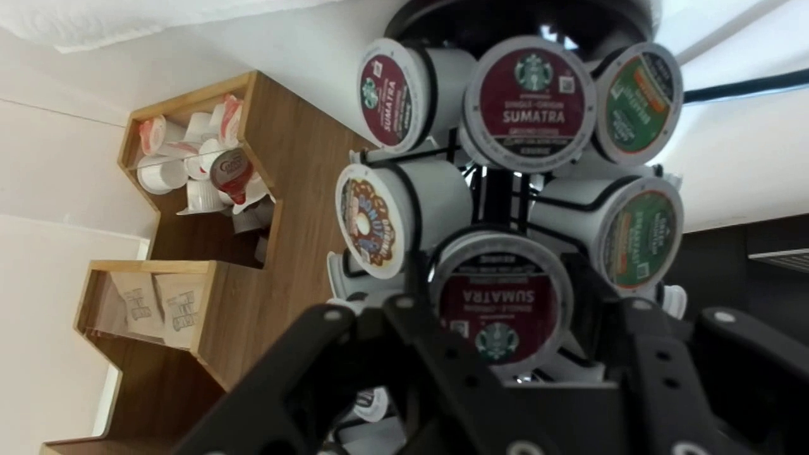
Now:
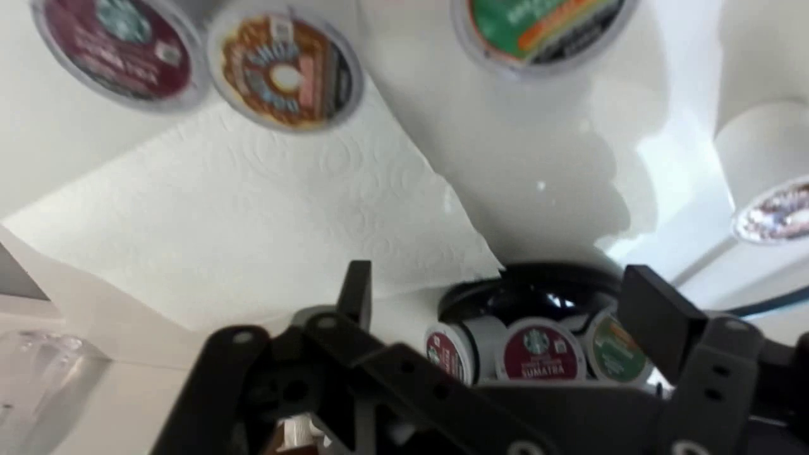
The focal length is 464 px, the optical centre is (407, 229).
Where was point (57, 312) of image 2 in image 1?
out of view
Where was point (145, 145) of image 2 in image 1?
out of view
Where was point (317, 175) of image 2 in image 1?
out of view
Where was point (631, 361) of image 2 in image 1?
[644, 127]
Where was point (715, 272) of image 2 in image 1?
[783, 27]
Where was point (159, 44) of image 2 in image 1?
out of view
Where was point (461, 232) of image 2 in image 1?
out of view
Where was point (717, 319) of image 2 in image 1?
on the gripper
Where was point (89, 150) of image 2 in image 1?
out of view
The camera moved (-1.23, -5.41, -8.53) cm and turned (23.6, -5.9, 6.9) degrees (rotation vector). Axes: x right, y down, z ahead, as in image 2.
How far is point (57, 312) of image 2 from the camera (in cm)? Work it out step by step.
Same point in image 1: out of view, so can't triangulate
Depth ≈ 44.1 cm
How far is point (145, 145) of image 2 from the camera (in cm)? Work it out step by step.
Same point in image 1: out of view, so can't triangulate
Depth ≈ 23.6 cm
